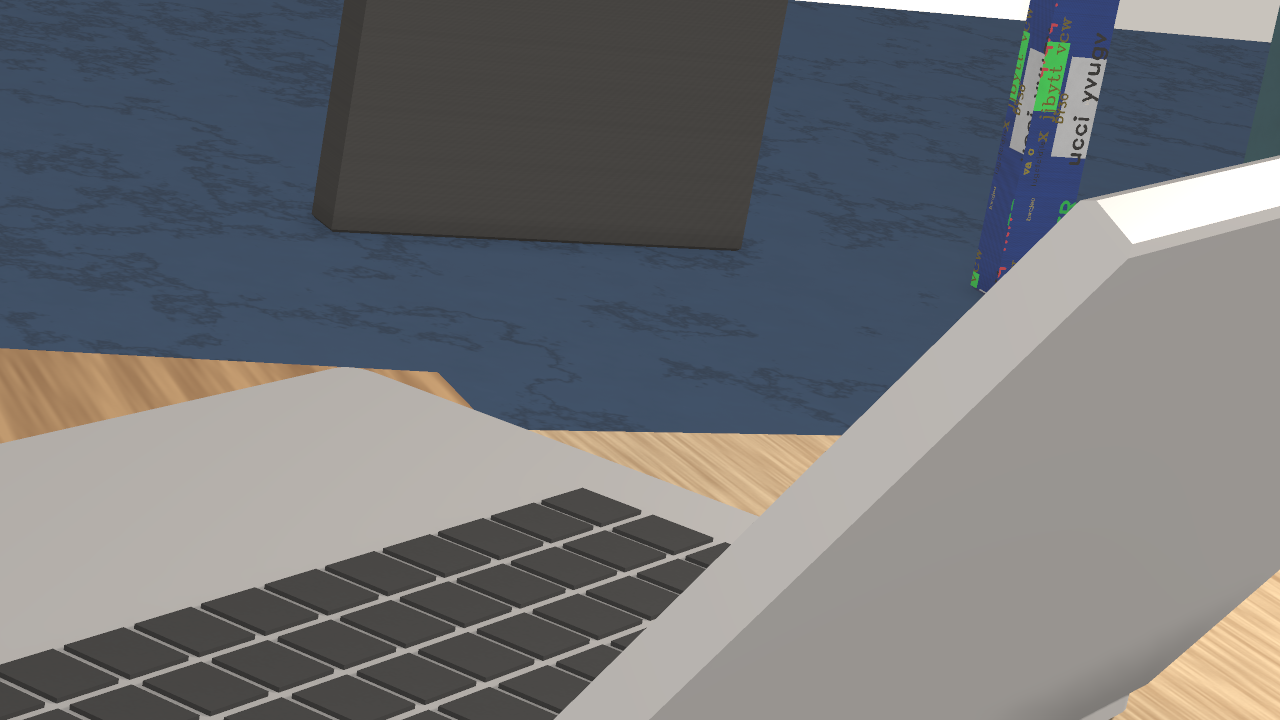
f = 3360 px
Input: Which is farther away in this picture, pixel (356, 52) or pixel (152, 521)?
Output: My answer is pixel (356, 52).
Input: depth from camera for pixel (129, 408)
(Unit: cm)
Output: 78.6 cm or so.
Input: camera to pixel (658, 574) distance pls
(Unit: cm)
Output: 70.0 cm, roughly.
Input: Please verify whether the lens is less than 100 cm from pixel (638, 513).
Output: Yes
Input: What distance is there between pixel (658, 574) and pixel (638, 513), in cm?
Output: The distance is about 3.9 cm.
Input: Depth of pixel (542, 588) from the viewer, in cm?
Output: Pixel (542, 588) sits about 68.0 cm away.
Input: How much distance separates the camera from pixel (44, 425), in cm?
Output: Its depth is about 76.3 cm.
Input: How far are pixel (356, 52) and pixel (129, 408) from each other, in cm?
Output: That's roughly 300.0 cm.
